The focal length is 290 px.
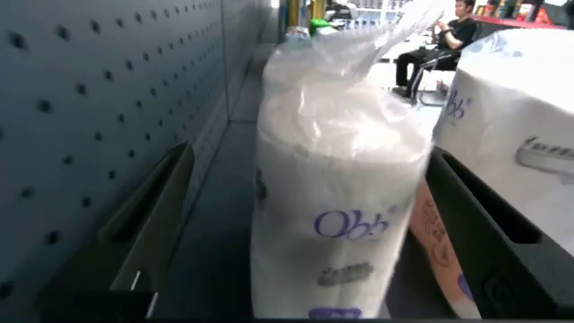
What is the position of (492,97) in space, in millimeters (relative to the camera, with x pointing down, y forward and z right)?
(-43, 183, 131)

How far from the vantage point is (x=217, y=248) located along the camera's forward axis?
0.886 ft

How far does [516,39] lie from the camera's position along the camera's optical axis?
21.4cm

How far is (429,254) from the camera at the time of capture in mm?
251

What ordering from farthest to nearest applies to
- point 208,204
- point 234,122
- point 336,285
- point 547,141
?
1. point 234,122
2. point 208,204
3. point 547,141
4. point 336,285

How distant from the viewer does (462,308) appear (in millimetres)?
205

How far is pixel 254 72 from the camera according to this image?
872 millimetres

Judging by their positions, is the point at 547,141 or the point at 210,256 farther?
the point at 210,256

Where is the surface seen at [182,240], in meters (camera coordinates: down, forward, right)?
(0.070, 0.276, -0.097)

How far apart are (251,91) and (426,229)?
1.871 ft

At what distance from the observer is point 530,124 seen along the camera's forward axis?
162 mm

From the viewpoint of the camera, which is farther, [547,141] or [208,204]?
[208,204]

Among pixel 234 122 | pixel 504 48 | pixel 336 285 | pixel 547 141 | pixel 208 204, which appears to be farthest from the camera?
pixel 234 122

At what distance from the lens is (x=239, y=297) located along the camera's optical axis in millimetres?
228

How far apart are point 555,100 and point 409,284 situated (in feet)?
0.525

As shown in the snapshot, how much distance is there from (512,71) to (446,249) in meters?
0.134

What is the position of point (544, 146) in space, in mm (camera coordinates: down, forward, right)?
(-10, 156, 141)

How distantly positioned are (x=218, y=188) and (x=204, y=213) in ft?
0.164

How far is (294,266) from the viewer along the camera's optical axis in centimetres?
11.7

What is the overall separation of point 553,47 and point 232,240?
0.962ft

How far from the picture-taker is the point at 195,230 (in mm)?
290

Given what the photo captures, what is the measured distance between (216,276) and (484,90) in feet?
0.794
